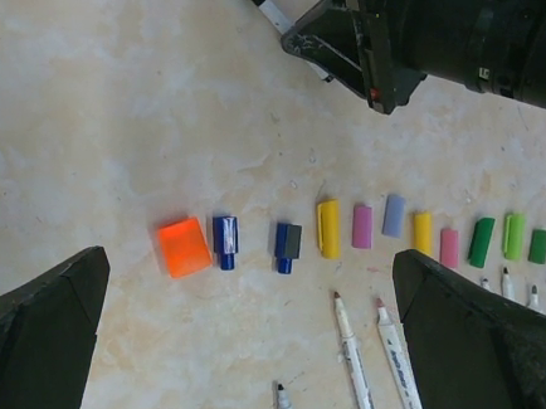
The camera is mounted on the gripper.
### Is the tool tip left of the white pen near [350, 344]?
Yep.

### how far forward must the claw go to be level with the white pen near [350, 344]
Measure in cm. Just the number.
6.5

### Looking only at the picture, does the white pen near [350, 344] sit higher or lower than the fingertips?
Lower.

